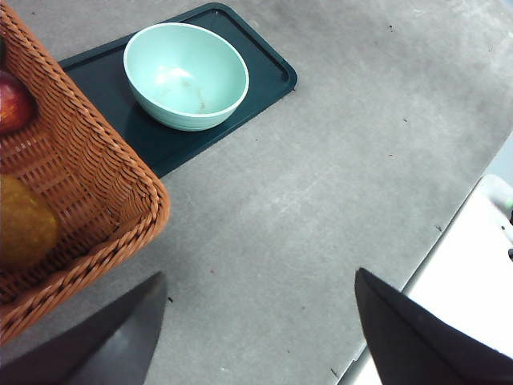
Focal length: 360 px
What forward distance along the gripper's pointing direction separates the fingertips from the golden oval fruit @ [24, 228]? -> Around 12.5 centimetres.
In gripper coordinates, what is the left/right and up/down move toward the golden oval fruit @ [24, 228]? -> Left 16.7 centimetres and down 4.2 centimetres.
